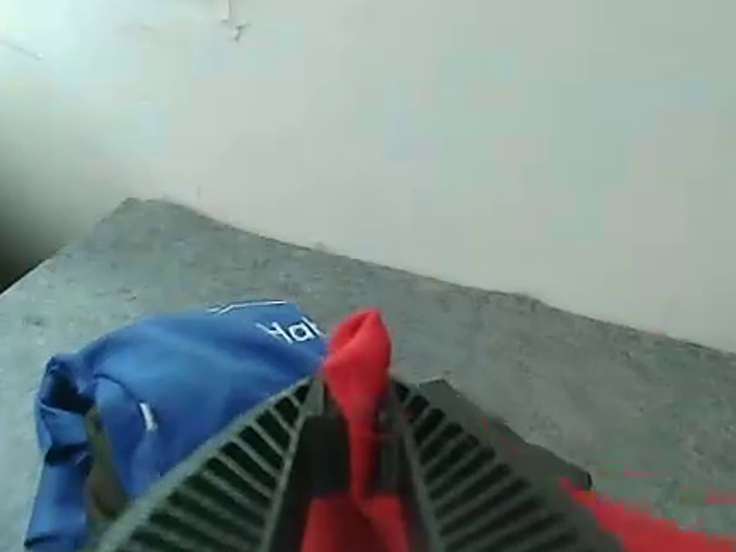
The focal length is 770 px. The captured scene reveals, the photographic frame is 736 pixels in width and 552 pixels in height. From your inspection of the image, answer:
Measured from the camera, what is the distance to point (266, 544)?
0.303 feet

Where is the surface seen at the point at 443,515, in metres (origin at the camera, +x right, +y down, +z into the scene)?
(0.010, 0.030, 0.099)

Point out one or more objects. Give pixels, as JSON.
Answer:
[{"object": "red cloth", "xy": [353, 343]}]

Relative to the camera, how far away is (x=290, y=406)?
0.126 metres

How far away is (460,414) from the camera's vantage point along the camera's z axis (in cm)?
11.8

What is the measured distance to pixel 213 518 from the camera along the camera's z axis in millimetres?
96

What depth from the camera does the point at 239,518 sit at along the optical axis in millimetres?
96

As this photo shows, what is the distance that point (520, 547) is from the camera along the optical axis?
91mm

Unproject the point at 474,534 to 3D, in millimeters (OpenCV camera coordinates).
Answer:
(13, 31, 94)

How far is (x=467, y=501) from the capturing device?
100 mm

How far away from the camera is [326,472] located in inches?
4.97
